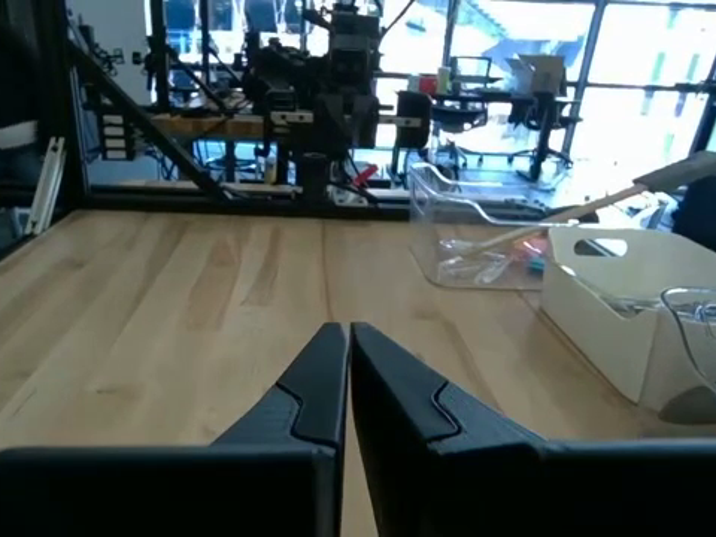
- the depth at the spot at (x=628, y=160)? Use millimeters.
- Depth: 4410mm.
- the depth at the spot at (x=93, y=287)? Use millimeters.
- Depth: 478mm.
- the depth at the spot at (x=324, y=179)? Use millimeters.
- Depth: 737mm.
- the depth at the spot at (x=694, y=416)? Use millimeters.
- Depth: 359mm.
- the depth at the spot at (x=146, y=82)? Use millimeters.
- Depth: 1930mm.
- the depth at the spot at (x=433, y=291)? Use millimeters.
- Depth: 539mm.
